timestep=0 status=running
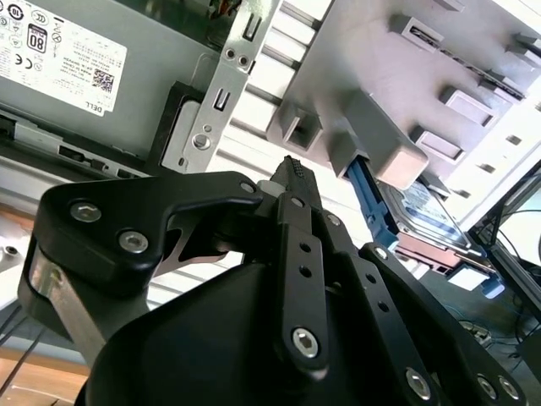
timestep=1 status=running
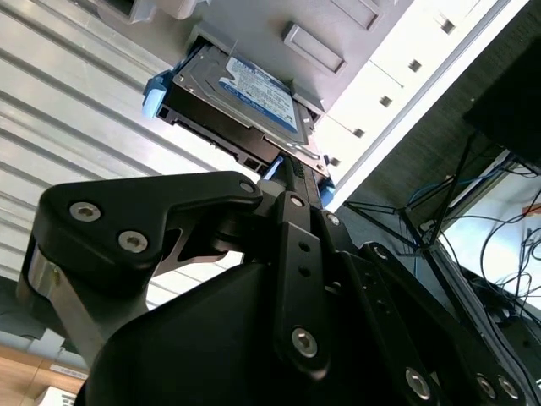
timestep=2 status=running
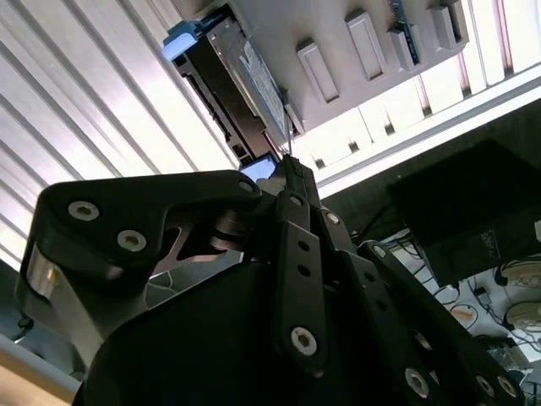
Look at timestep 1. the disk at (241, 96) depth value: 20.5 cm.
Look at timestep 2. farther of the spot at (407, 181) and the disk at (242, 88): The spot at (407, 181).
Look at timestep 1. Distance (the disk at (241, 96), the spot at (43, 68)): 22.4 cm.
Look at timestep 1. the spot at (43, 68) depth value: 30.5 cm.
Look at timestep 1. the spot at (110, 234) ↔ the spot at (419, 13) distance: 31.9 cm.
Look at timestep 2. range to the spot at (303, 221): 11.1 cm.
